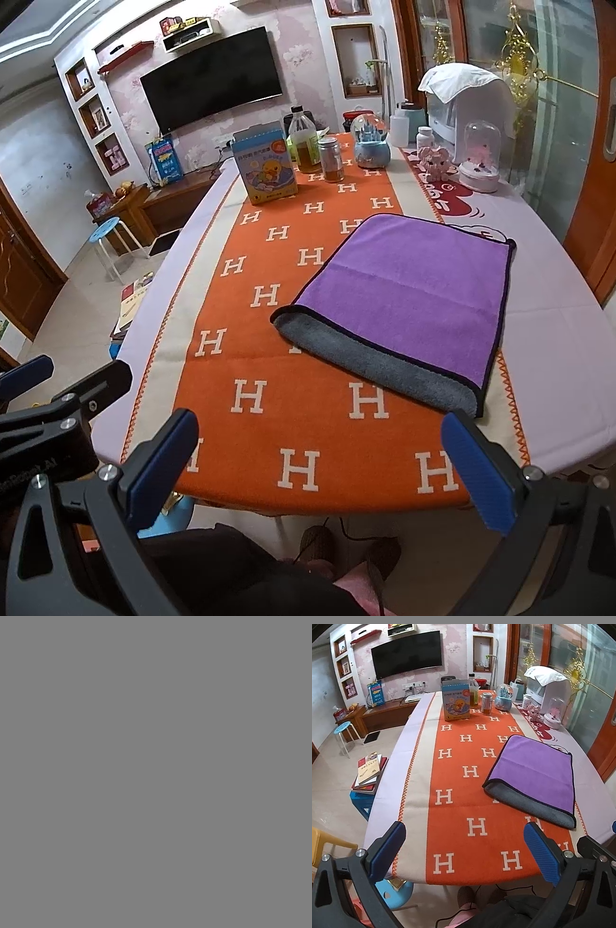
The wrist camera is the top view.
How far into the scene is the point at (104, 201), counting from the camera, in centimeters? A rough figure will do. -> Somewhere near 204 centimeters.
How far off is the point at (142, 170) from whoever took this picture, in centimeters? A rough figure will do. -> The depth is 220 centimeters.
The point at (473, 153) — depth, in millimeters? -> About 537 millimeters from the camera.
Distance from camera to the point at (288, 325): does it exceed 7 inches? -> yep
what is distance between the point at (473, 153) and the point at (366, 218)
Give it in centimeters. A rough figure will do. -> Best guess: 34 centimeters.
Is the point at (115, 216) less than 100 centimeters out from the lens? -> nope
